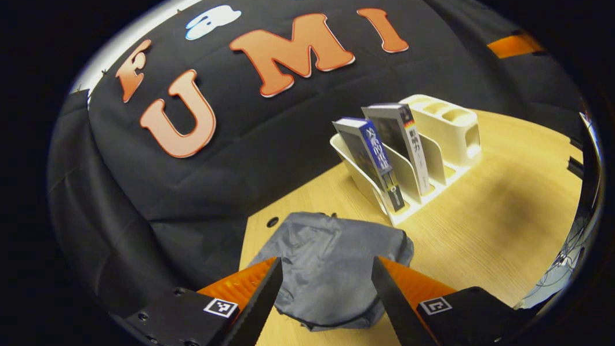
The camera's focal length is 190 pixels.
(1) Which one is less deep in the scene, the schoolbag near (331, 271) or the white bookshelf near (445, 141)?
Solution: the schoolbag
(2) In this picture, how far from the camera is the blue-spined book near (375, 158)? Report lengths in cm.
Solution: around 33 centimetres
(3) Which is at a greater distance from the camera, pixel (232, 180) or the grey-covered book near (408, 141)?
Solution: pixel (232, 180)
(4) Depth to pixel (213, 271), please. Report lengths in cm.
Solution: around 68 centimetres
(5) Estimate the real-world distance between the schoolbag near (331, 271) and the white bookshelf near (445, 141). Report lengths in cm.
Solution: around 45 centimetres
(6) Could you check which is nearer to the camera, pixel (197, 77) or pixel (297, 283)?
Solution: pixel (297, 283)
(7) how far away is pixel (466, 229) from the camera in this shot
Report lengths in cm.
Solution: around 24 centimetres
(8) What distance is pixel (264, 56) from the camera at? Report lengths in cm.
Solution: around 47 centimetres
